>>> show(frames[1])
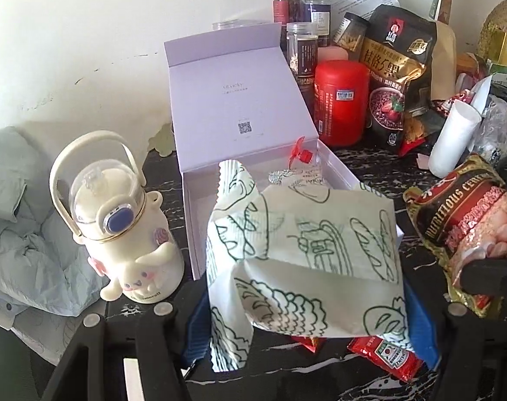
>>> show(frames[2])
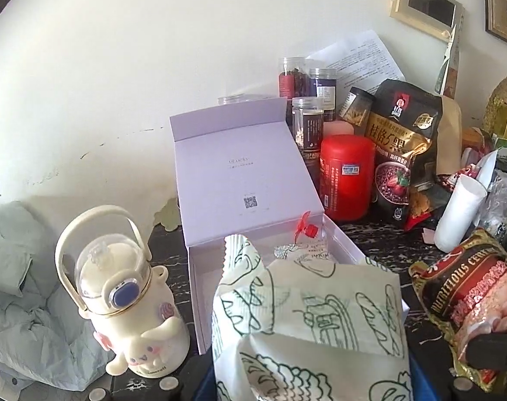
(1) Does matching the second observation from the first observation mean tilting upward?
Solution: Yes
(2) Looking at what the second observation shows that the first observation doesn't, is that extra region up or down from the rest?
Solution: Up
